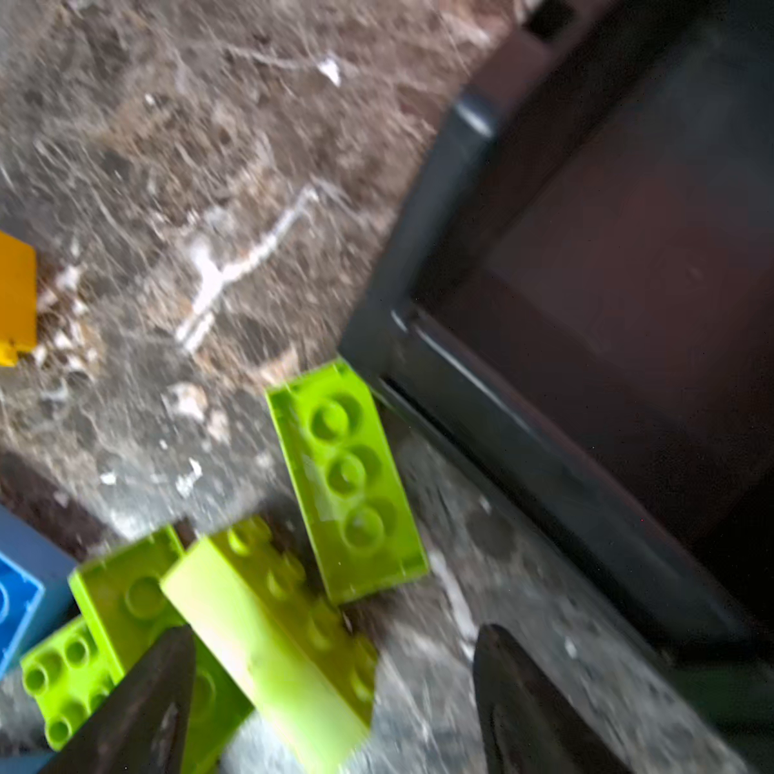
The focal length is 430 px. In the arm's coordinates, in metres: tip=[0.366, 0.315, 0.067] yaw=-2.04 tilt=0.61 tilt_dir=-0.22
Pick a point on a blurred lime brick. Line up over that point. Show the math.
Blurred lime brick: pixel (273, 637)
Spot straight below the gripper: (346, 598)
Offset right in the image ~ -0.018 m
Offset up in the image ~ -0.006 m
Image right, in the arm's axes = (cos(yaw), sin(yaw)) = (cos(-2.04), sin(-2.04)) = (-0.452, -0.892)
Image up, in the arm's axes = (-sin(yaw), cos(yaw)) = (0.892, -0.452)
Move = offset right * image right + offset up * image up = -0.018 * (-0.452, -0.892) + (-0.006) * (0.892, -0.452) = (0.003, 0.019) m
Target = tip + move = (0.366, 0.315) + (0.003, 0.019) = (0.369, 0.334) m
Length of the move = sqrt(0.003**2 + 0.019**2) = 0.019 m
Lined up to begin with (within 0.02 m)? 0.019 < 0.02, so yes
